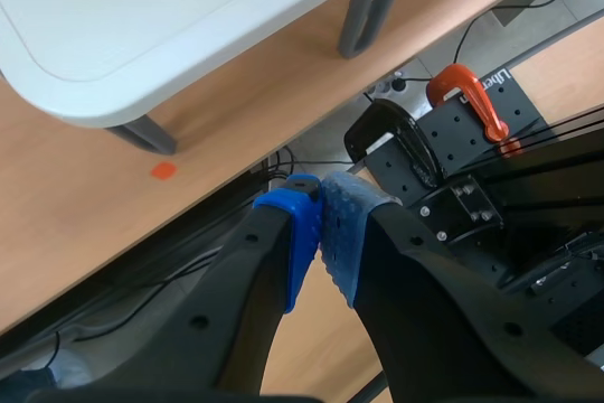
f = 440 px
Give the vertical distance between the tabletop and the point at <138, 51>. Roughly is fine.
0.22 m
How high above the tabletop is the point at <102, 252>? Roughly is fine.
0.00 m
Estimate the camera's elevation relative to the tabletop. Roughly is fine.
0.49 m
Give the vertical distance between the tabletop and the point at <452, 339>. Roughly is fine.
0.41 m
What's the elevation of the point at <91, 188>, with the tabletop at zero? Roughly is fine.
0.00 m
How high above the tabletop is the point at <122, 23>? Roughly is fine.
0.22 m
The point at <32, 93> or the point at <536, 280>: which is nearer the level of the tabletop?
The point at <536, 280>
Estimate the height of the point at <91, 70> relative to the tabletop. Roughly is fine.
0.22 m
